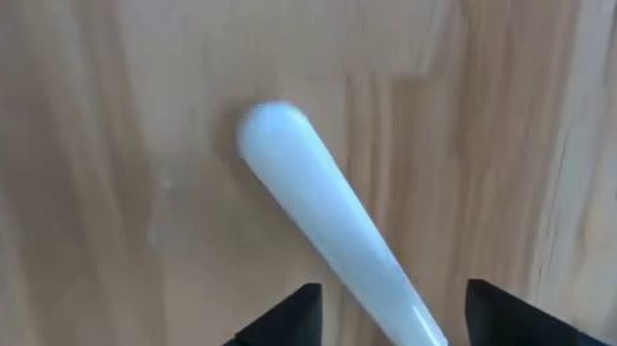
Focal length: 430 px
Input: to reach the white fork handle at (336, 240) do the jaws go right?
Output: No.
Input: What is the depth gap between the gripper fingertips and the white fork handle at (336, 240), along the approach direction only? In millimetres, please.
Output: Approximately 10 mm.
